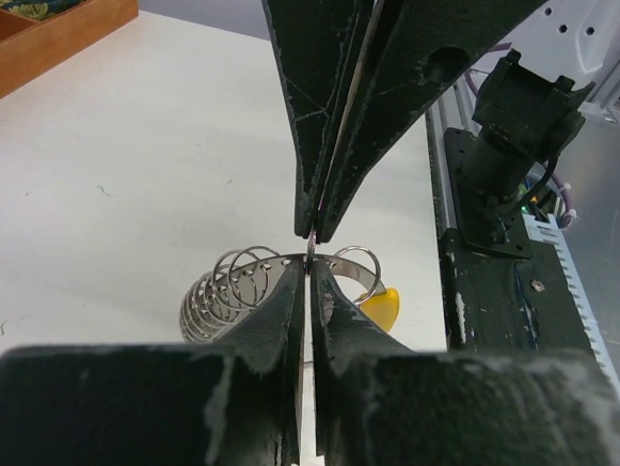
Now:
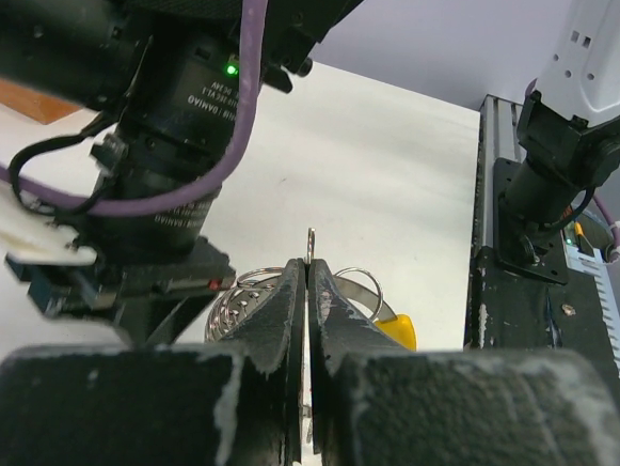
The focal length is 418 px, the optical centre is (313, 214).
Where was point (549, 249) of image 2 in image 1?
[511, 224]
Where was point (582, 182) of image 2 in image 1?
[546, 154]
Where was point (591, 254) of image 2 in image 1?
[547, 221]
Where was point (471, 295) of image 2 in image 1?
[443, 281]
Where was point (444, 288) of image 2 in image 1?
[417, 280]
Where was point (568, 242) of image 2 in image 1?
[523, 210]
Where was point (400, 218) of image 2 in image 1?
[360, 207]
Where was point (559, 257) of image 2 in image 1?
[520, 229]
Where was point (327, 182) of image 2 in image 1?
[276, 174]
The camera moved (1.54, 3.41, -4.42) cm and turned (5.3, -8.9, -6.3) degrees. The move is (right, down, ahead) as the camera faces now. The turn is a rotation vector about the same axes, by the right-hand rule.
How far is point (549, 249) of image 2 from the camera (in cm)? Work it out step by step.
Match in image 1: (511, 224)
Lens distortion: small
Without the rotation = (511, 224) rotated by (-5.3, 8.9, 6.3) degrees = (595, 293)
Parallax in x = 595 - 549 = 46 px
Pixels from centre = 595 - 313 = 282 px
Depth = (focal length * move right - pixels from centre * move ahead) / parallax = (418 * 1.54 - 282 * (-4.42)) / 46 = (643.72 - (-1246.44)) / 46 = 1890.16 / 46 = 41.1 cm
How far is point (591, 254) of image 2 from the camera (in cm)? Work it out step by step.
Match in image 1: (547, 221)
Lens distortion: small
Without the rotation = (547, 221) rotated by (-5.3, 8.9, 6.3) degrees = (639, 295)
Parallax in x = 639 - 591 = 48 px
Pixels from centre = 639 - 313 = 326 px
Depth = (focal length * move right - pixels from centre * move ahead) / parallax = (418 * 1.54 - 326 * (-4.42)) / 48 = (643.72 - (-1440.92)) / 48 = 2084.64 / 48 = 43.4 cm
